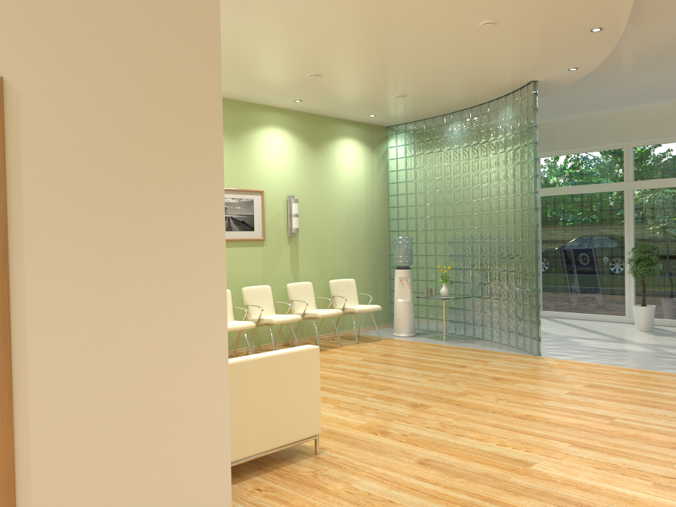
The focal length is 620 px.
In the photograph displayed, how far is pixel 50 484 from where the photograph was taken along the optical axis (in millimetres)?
2576

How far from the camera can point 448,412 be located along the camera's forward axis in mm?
5214

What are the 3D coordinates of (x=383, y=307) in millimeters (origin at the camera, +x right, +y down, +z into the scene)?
(760, 894, 10356)

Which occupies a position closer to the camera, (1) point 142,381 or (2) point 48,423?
(2) point 48,423

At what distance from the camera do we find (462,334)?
9.28m

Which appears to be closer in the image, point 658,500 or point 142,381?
point 142,381

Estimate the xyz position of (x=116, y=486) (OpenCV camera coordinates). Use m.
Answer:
(-0.99, 1.04, 2.78)

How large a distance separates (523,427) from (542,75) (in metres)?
4.37

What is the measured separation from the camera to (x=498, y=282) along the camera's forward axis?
8.56 m

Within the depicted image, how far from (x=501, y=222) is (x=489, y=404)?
3579 millimetres

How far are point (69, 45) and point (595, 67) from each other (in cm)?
604

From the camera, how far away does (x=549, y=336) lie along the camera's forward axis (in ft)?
30.0

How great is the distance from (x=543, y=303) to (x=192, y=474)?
9.45 m

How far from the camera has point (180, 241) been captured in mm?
3009

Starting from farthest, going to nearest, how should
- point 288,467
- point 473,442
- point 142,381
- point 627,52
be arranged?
point 627,52
point 473,442
point 288,467
point 142,381

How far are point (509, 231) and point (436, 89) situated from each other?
2.10 metres

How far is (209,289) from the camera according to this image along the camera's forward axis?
3122mm

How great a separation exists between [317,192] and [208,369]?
20.8ft

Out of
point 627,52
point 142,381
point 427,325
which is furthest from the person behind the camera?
point 427,325

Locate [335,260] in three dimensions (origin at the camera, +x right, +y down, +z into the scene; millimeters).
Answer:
(-32, 113, 9561)

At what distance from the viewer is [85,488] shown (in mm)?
2678

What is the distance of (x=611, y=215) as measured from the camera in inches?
412

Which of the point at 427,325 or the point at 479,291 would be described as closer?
the point at 479,291
